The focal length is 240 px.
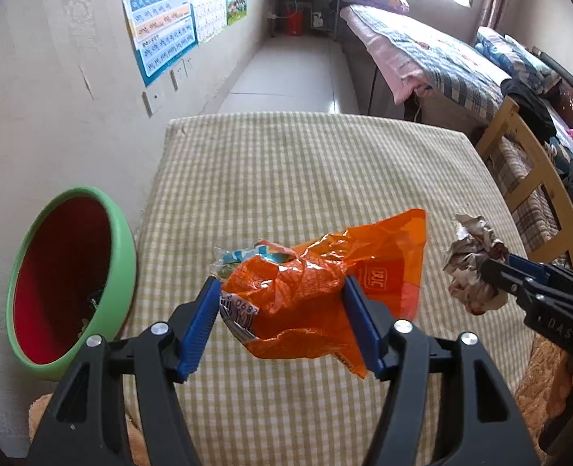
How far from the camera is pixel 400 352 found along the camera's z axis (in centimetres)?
6.6

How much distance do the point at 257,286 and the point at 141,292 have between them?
0.526 feet

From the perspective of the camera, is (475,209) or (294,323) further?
(475,209)

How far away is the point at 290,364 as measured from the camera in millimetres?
182

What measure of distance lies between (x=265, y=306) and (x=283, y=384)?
0.121m

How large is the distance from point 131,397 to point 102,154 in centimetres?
53.4

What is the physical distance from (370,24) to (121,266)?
1.404 m

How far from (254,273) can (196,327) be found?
0.120ft

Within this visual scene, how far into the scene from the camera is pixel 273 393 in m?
0.169

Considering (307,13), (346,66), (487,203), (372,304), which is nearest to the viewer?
(372,304)

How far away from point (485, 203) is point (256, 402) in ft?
1.312

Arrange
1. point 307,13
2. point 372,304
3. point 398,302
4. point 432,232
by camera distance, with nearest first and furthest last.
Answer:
point 372,304 < point 398,302 < point 432,232 < point 307,13

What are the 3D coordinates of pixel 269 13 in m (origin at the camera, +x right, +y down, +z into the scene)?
(-0.143, -2.030, 1.535)

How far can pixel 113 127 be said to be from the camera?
1.452 ft

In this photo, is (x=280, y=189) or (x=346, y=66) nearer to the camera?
(x=280, y=189)

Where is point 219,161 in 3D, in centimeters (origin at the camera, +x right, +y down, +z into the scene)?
(-8.4, -8.9, 28.7)

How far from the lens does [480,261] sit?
5.76 inches

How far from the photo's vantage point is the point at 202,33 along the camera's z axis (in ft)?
2.295

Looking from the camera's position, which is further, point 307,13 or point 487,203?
point 307,13

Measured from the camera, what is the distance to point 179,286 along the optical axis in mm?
209

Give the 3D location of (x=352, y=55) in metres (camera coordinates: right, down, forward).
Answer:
(0.437, -1.134, 1.197)

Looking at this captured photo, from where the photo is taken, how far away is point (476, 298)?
141 mm

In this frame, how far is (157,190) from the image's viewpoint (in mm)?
260
